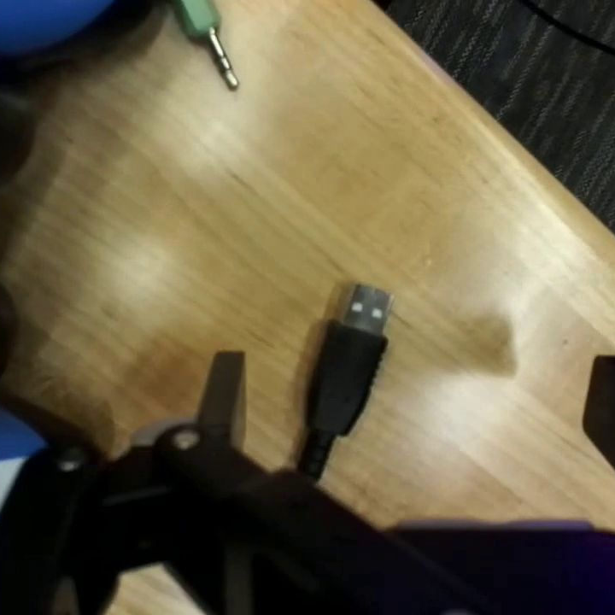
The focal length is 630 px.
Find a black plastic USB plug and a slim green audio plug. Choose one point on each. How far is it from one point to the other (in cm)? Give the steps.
Black plastic USB plug: pixel (350, 366), depth: about 17.0 cm
Slim green audio plug: pixel (199, 26), depth: about 15.6 cm
Gap in the image plane: about 9.4 cm
Depth gap = 17.0 - 15.6 = 1.4 cm
Distance = sqrt(gap in the image plane^2 + depth gap^2) = sqrt(9.4^2 + 1.4^2) = 9.5 cm
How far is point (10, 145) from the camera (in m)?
0.13
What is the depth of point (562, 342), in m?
0.19
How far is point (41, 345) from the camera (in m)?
0.17
